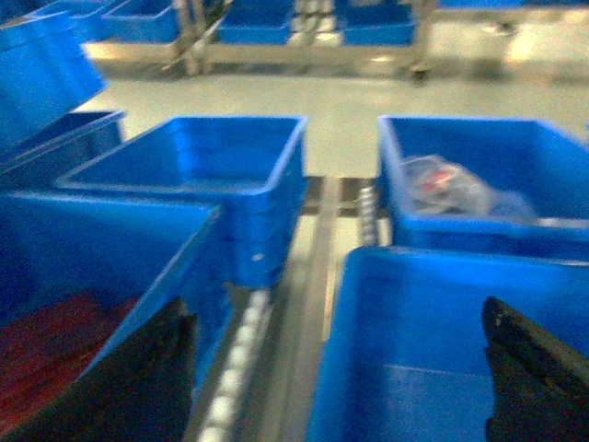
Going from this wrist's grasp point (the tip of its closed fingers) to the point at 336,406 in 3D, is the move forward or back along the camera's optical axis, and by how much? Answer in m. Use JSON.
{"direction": "forward", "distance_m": 0.131}

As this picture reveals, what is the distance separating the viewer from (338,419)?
0.739ft

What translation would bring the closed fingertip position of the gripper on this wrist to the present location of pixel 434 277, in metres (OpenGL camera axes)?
(0.119, -0.025, -0.263)

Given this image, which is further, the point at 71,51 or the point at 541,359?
the point at 71,51

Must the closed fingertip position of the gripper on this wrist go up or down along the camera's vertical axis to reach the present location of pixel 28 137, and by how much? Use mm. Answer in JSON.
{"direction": "up", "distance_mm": 182}

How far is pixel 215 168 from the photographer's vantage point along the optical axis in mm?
909

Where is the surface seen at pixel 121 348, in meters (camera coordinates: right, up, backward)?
(-0.038, -0.025, -0.077)

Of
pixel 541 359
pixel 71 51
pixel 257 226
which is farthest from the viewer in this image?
pixel 71 51

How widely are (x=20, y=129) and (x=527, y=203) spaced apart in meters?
0.98

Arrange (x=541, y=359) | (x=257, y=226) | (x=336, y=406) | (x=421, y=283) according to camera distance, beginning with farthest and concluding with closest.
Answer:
(x=257, y=226) > (x=421, y=283) > (x=336, y=406) > (x=541, y=359)

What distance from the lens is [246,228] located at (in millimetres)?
506

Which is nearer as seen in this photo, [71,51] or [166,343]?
[166,343]

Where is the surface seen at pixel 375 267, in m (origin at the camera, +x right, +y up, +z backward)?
(0.071, -0.038, -0.367)

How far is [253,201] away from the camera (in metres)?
0.48

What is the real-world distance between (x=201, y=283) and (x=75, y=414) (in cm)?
36.2

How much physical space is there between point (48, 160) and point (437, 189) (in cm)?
69.4

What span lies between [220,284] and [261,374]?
0.13m

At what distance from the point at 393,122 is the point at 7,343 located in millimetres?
756

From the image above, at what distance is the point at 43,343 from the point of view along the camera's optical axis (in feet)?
1.41

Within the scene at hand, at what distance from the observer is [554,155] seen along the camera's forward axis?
0.72 m

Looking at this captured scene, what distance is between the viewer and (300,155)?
763mm

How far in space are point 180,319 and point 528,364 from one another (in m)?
0.08

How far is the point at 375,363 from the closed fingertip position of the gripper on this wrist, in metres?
0.37

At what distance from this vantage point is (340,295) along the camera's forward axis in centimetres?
31.7

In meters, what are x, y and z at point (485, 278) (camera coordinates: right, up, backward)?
(0.173, -0.048, -0.355)

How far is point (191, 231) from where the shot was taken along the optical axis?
46.4 cm

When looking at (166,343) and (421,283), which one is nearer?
(166,343)
